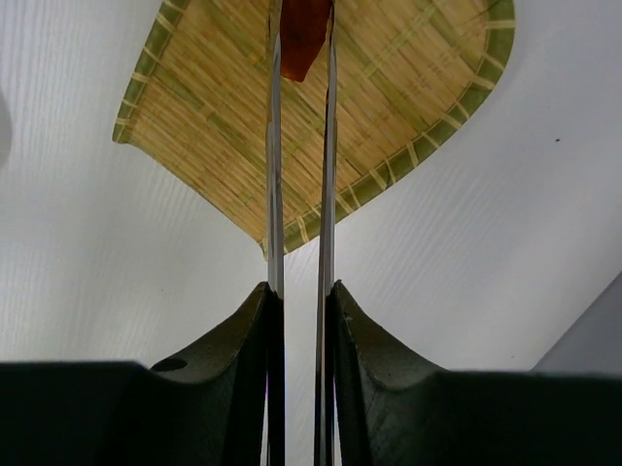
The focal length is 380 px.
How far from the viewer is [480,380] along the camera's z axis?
33 mm

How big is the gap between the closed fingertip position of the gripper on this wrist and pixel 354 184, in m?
0.111

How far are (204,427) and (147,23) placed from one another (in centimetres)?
24.2

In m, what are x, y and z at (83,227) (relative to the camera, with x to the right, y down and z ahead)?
(-0.167, -0.006, 0.277)

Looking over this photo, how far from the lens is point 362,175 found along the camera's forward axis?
0.240m

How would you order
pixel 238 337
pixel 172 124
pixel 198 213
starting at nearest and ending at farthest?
pixel 238 337
pixel 172 124
pixel 198 213

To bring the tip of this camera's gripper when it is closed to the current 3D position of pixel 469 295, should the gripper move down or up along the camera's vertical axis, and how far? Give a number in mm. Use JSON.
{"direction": "down", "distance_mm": 29}

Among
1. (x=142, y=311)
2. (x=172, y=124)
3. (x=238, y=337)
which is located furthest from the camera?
(x=142, y=311)

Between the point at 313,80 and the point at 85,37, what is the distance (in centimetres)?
13.9

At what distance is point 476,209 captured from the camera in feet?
0.913

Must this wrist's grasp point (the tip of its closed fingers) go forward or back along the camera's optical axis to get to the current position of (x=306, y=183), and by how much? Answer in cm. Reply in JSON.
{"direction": "forward", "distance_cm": 9.6}

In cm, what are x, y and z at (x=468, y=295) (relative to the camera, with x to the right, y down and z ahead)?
(13.0, 4.9, 31.2)

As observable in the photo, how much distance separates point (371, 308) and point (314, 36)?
20.6 cm

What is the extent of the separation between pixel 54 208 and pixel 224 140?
0.140 m

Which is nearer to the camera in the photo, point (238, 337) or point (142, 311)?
point (238, 337)

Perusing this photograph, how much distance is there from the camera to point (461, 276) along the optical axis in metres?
0.303

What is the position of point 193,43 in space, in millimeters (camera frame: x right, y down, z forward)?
(-65, -107, 209)

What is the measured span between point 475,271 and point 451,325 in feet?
0.181

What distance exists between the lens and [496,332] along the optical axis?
33.0cm

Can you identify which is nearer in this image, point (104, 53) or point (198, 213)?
point (104, 53)

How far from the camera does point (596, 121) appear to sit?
253mm

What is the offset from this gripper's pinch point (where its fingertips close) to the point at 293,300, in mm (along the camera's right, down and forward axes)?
(-11, 32, 160)

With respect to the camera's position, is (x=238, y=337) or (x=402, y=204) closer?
(x=238, y=337)

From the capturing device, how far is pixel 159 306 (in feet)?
1.011

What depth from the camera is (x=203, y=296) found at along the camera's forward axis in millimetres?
305

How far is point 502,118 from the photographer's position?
0.822ft

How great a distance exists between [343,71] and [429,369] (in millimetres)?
204
